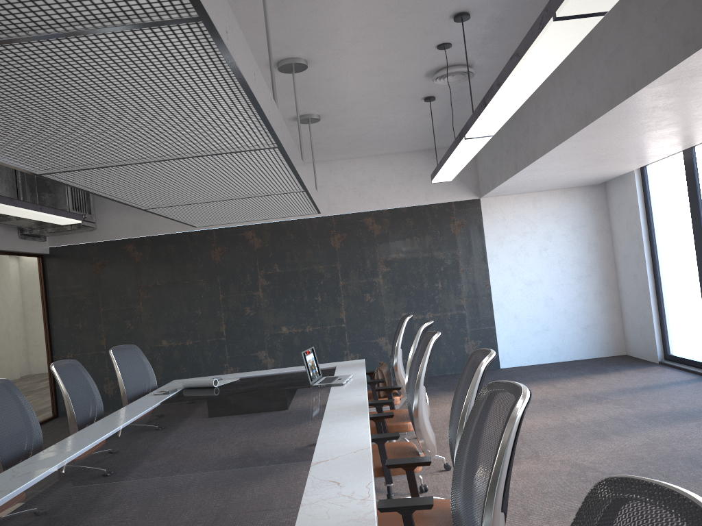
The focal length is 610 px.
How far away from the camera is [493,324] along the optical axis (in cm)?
900

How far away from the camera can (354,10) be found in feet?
13.5

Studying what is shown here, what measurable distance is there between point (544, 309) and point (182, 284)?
17.7ft

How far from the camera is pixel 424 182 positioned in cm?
908

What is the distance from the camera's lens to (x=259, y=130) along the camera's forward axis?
299 cm

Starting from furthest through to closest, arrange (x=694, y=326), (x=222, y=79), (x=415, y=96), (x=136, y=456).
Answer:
1. (x=694, y=326)
2. (x=415, y=96)
3. (x=136, y=456)
4. (x=222, y=79)

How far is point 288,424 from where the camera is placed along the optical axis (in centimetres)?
348

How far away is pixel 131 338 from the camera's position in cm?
906

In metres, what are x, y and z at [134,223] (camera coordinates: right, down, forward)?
(-3.24, -0.59, 9.11)

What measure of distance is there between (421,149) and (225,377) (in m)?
4.80

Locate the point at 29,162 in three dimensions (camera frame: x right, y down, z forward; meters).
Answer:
(-1.65, -0.51, 3.11)

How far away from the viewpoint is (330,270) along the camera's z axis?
29.7 feet

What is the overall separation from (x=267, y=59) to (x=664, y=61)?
9.30 ft

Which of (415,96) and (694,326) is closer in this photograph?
(415,96)

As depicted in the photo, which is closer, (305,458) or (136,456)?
(305,458)

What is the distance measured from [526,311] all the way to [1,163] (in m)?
7.51

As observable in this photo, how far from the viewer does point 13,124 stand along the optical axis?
8.14 ft

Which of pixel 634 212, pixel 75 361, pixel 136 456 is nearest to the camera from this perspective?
pixel 136 456

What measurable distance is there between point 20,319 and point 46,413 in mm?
1464

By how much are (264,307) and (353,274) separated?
4.60 feet

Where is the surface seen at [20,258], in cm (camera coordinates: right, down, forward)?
(-464, -6, 854)

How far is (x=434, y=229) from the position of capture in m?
9.05

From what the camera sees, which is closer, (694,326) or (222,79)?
(222,79)
